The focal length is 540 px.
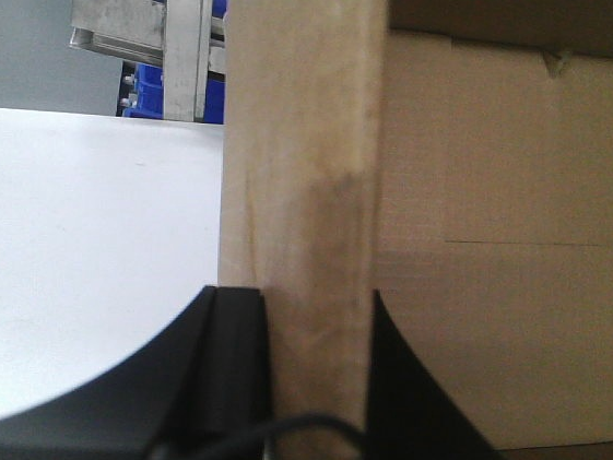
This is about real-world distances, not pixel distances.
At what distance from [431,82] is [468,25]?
4.0 centimetres

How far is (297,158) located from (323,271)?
25 mm

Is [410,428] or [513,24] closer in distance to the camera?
[410,428]

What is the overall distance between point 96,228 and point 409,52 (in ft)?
1.47

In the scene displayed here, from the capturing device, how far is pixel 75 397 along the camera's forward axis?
2.69 inches

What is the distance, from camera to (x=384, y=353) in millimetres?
92

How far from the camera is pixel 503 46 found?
362 millimetres

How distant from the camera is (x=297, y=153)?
0.10 metres

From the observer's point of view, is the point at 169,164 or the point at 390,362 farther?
the point at 169,164

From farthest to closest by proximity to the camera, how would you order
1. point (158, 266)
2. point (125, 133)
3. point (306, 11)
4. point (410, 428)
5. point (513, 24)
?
point (125, 133), point (158, 266), point (513, 24), point (306, 11), point (410, 428)

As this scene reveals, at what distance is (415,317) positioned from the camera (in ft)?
1.14

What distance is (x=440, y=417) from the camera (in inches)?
3.03

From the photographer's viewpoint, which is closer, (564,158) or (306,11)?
(306,11)

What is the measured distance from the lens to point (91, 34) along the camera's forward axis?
759 millimetres

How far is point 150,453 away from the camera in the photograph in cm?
5.6

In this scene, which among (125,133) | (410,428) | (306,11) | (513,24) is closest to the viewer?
(410,428)

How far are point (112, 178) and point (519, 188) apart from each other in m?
0.54

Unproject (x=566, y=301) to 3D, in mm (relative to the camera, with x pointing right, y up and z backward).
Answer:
(171, -46, -370)

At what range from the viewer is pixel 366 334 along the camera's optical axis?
76mm

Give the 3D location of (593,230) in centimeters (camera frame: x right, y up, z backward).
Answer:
(19.4, 0.0, -37.8)

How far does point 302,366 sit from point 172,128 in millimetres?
804

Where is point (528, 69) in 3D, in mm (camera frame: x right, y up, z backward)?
(149, 109, -368)

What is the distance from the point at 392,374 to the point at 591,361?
0.34 m
